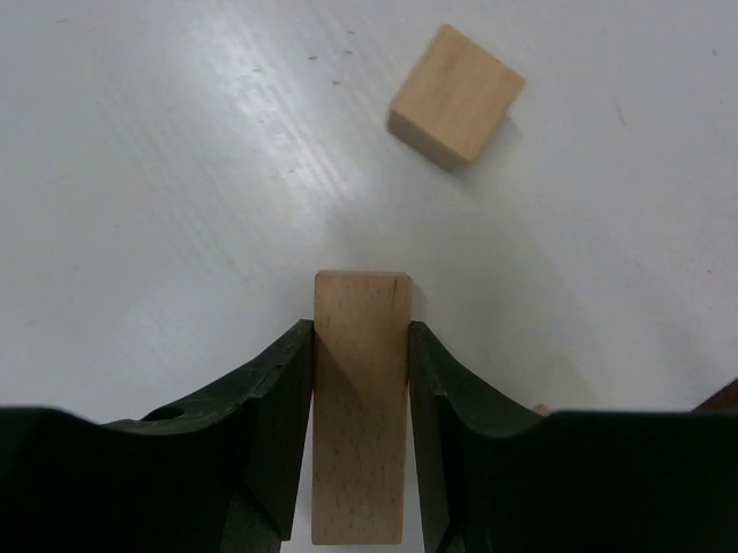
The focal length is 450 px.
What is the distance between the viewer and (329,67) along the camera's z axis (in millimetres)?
153

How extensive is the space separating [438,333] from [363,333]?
0.122ft

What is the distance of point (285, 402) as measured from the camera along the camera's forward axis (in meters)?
0.101

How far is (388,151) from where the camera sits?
157mm

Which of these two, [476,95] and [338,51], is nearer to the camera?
[476,95]

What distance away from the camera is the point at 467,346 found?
0.543ft

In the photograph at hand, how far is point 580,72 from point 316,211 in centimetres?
10.3

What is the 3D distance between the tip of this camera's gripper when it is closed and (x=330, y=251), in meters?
0.031

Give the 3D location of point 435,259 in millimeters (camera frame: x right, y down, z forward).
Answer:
(20, -5, 162)

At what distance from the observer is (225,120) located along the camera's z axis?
0.508 ft

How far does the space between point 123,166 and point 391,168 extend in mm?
93

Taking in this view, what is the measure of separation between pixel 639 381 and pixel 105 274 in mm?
200

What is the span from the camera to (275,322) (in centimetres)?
16.3

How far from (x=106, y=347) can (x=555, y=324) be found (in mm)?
164

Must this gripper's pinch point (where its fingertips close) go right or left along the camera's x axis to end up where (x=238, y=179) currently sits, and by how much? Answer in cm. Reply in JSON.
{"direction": "left", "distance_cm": 4.3}

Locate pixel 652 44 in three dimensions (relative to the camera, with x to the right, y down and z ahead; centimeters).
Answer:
(9.4, -7.9, 15.4)

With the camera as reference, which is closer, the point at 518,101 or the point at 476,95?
the point at 476,95

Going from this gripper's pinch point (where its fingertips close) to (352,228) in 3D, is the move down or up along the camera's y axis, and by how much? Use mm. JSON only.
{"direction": "up", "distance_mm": 35}

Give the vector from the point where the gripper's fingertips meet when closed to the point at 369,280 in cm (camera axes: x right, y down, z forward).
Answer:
(0.3, -1.7, -1.1)

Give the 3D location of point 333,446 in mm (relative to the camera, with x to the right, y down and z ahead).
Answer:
(-14, 55, 142)

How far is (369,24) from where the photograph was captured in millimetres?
152

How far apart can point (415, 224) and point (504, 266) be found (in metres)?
0.035

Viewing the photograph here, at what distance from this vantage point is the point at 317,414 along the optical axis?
0.141 meters

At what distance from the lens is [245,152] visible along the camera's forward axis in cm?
15.6

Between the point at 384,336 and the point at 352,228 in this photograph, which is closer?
the point at 384,336
